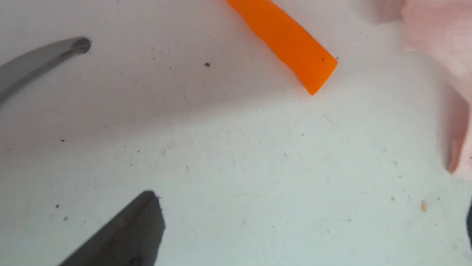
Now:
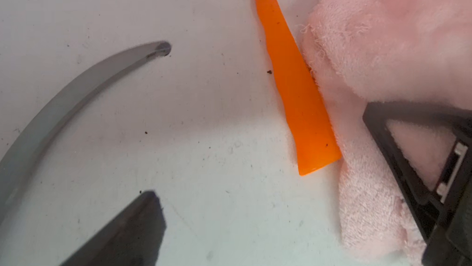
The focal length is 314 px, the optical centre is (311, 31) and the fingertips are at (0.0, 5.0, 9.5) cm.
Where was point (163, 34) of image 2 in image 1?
[82, 28]
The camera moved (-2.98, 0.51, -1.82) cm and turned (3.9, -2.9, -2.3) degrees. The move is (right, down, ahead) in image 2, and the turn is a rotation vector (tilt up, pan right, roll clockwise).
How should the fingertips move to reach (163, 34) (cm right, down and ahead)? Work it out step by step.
Same point in image 1: (82, 28)
Lens distortion: small
With the camera's turn undone = (82, 28) rotated by (-3.9, 2.9, 2.3) degrees = (105, 41)
Parallax in x = 105 − 163 = -58 px
Pixels from centre = 105 − 311 = -206 px
Depth = (focal length × move right − pixels from centre × move ahead) / parallax = (314 × (-2.98) − (-206) × (-1.82)) / (-58) = (-935.72 − 374.92) / (-58) = -1310.64 / (-58) = 22.6 cm
Right of the camera = (x − centre x) × depth / focal length = (163 − 311) × 22.6 / 314 = -10.7 cm
Down from the camera = (y − centre y) × depth / focal length = (34 − 31) × 22.6 / 314 = 0.2 cm
Offset = (right, down, depth) − fingertips = (-10.7, 0.2, 22.6) − (0.0, 5.0, 9.5) = (-10.7, -4.8, 13.1) cm
Between the fingers? no
